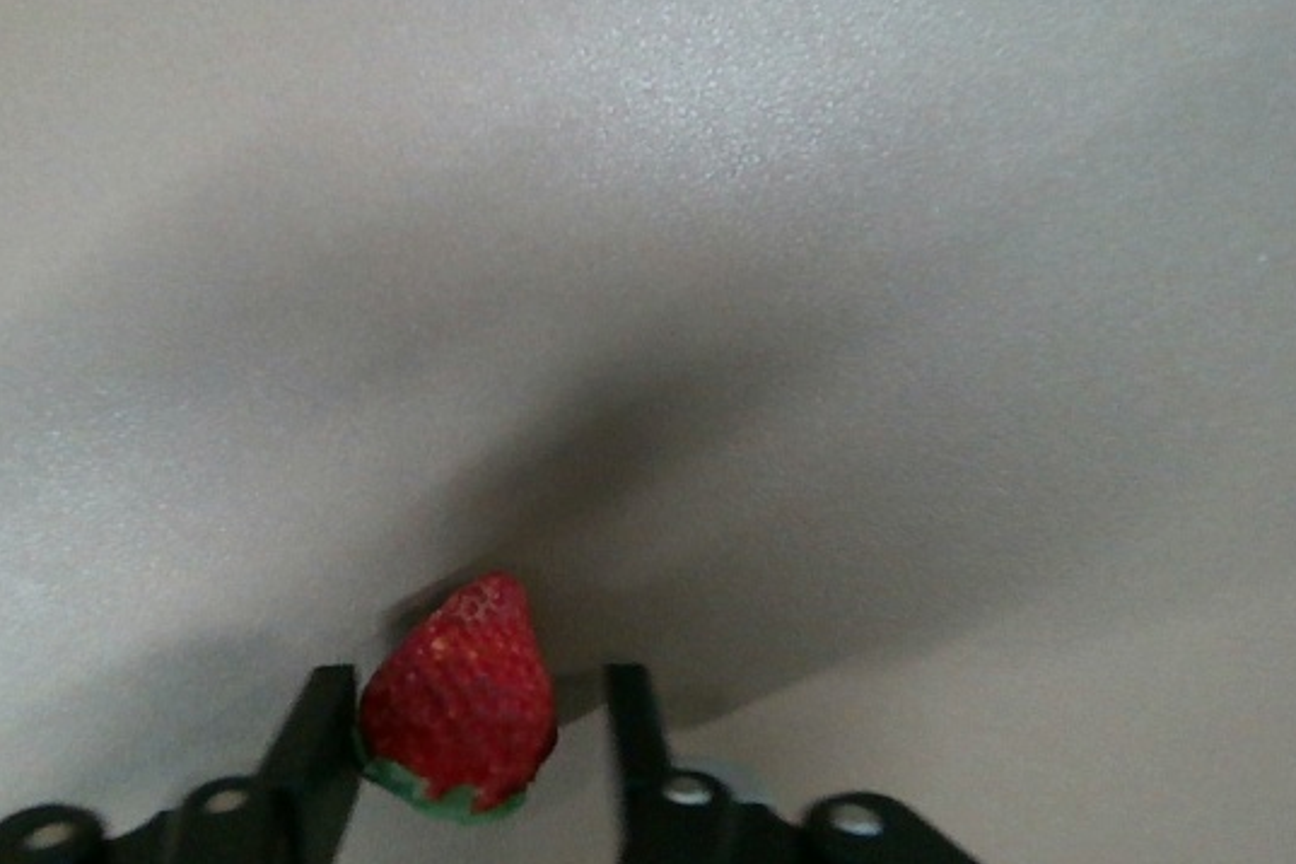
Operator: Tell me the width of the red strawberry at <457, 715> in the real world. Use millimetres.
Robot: Best guess: 29 mm.
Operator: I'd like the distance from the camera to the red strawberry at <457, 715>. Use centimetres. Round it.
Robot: Looks like 14 cm.
